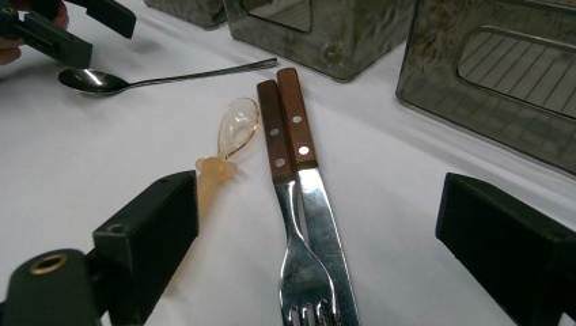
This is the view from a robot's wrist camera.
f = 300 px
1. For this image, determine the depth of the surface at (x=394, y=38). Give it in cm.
24.9 cm, roughly.
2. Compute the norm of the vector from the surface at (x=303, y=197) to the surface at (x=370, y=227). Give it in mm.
Roughly 38 mm in a straight line.
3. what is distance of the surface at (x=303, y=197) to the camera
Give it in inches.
The depth is 6.3 in.
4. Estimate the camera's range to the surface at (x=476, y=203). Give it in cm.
That's 8.1 cm.
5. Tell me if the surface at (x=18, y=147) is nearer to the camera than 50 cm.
Yes.
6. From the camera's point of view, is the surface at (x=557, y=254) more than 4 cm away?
Yes.
